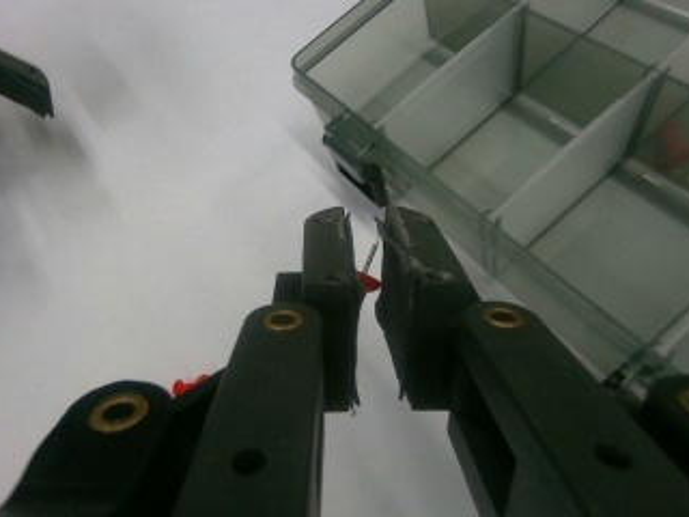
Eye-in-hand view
1. The black latch @ [349, 147] — depth?
0.159 m
2. How do the spot at [91, 33] and the spot at [550, 231] compare, which is closer to the camera?
The spot at [550, 231]
3. Of the spot at [541, 50] and the spot at [265, 57], which lies nearer to the camera?
The spot at [541, 50]
4. The black latch @ [349, 147] is how far from the spot at [349, 197]?
0.034 m
5. How far back from the lens is the spot at [556, 233]?
0.160 m
6. Depth reading at the spot at [349, 197]?
0.191 m
